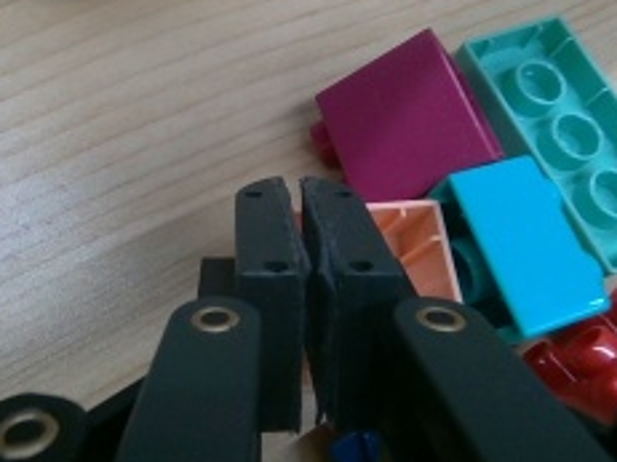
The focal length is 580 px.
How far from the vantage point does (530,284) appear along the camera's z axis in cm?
10.8

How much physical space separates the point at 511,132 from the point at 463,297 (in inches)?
2.31

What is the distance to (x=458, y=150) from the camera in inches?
4.60

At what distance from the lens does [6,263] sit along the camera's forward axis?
0.11 metres

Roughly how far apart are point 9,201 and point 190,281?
0.04m

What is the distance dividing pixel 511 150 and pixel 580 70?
3.3 cm

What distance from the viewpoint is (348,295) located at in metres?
0.08

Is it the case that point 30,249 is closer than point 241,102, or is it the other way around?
point 30,249

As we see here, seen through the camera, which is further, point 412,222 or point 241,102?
point 241,102

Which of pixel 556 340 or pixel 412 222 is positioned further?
pixel 556 340

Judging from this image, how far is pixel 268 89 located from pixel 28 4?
65mm

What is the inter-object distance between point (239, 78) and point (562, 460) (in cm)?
11.3

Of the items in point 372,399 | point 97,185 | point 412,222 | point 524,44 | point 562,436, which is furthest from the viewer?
point 524,44

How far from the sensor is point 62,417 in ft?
0.19

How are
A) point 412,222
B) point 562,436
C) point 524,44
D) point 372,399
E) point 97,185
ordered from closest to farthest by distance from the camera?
1. point 562,436
2. point 372,399
3. point 412,222
4. point 97,185
5. point 524,44

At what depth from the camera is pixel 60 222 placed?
120mm

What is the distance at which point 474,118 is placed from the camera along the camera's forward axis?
0.12 metres

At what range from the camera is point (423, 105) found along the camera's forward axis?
12.0 centimetres

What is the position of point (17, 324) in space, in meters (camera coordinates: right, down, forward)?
(-0.058, 0.019, 0.111)

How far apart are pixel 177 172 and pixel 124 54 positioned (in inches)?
1.36

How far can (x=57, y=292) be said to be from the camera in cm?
11.5

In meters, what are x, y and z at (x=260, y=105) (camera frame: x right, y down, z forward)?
(-0.012, -0.031, 0.142)

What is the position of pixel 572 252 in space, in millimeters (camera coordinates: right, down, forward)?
(47, 4, 112)
